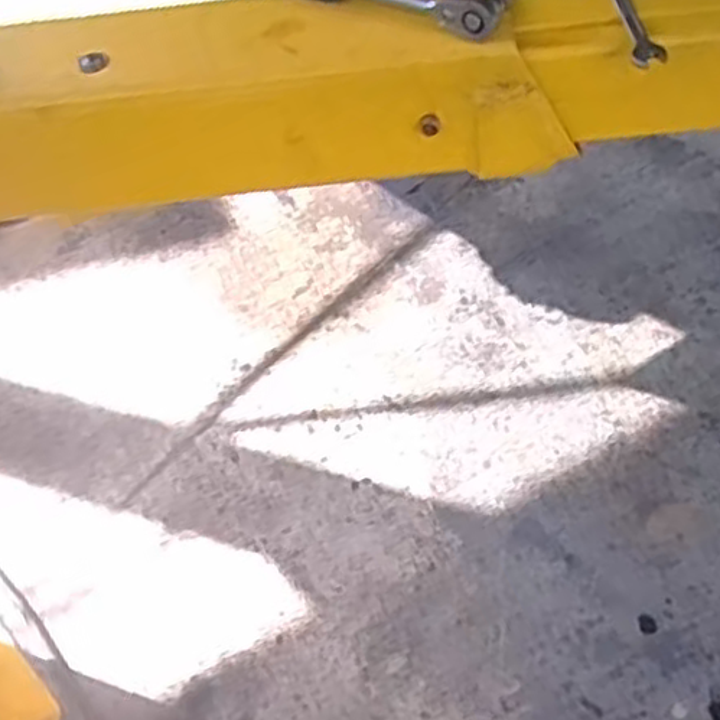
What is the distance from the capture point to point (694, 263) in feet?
6.380

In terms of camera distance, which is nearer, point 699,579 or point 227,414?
point 699,579

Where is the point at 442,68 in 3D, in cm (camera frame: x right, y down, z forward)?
(5.2, -18.3, 55.9)

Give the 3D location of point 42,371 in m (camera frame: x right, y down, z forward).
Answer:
(-0.666, 0.023, 1.934)

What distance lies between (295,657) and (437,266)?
88.1cm

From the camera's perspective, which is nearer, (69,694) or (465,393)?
(69,694)

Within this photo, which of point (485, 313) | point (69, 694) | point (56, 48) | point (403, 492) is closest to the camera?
point (56, 48)

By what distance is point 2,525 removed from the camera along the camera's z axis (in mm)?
1740

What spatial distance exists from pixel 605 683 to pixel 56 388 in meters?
1.205

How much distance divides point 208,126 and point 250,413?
4.225ft

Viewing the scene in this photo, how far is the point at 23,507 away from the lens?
69.43 inches

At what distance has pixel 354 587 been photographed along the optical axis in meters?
1.607

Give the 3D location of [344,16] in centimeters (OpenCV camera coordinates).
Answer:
(-1.0, -22.2, 57.7)

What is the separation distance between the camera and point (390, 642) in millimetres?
1550

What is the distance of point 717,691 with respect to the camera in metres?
1.435

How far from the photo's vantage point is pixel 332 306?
1990 millimetres

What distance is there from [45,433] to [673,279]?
52.91 inches

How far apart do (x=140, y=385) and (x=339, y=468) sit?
458 mm

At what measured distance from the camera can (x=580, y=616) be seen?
5.065 feet

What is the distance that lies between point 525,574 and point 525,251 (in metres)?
0.753

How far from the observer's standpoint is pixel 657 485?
166.2 centimetres

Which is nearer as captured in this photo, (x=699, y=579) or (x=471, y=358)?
(x=699, y=579)

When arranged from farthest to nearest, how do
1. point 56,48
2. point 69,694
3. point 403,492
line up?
point 403,492 → point 69,694 → point 56,48
